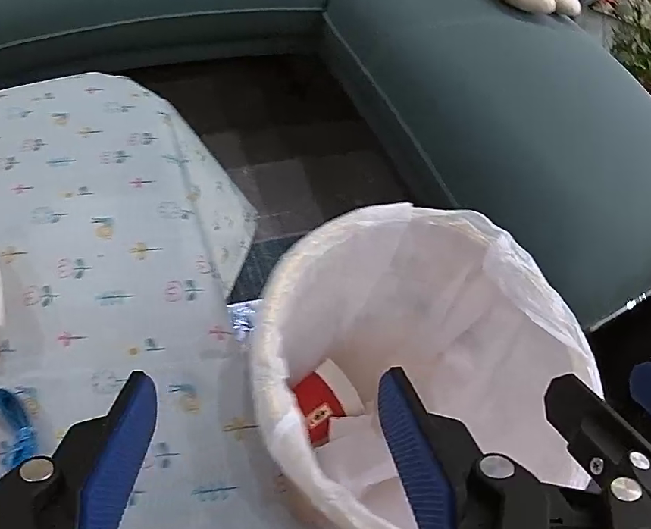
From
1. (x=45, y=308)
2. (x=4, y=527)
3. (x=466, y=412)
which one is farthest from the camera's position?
(x=466, y=412)

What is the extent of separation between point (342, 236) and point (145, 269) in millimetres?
135

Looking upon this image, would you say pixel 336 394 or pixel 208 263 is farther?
pixel 336 394

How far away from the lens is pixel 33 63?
65.5cm

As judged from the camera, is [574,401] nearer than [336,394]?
Yes

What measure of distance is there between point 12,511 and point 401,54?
0.763 metres

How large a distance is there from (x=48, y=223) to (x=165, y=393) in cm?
15.5

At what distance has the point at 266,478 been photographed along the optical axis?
24.4 centimetres

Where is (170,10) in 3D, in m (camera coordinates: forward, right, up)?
(0.714, -0.265, 0.456)

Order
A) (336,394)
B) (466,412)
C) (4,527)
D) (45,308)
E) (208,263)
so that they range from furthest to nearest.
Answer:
1. (336,394)
2. (466,412)
3. (208,263)
4. (45,308)
5. (4,527)

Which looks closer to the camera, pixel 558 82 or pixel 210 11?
pixel 558 82

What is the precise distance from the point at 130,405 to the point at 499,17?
2.971 ft

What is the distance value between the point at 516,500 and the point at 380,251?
0.977 ft

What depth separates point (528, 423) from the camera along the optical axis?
347mm

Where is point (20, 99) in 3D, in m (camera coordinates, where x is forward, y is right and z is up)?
(0.355, -0.286, 0.159)

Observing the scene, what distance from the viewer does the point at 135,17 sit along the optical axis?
689 mm

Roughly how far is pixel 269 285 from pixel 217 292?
4.6 cm

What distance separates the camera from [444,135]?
635 mm

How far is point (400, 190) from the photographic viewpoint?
1044 millimetres

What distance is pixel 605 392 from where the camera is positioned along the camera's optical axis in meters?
0.909

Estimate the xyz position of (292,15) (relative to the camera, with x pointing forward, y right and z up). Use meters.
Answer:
(0.832, -0.053, 0.492)

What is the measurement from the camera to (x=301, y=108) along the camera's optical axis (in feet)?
3.679

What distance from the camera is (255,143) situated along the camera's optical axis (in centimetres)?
102.1
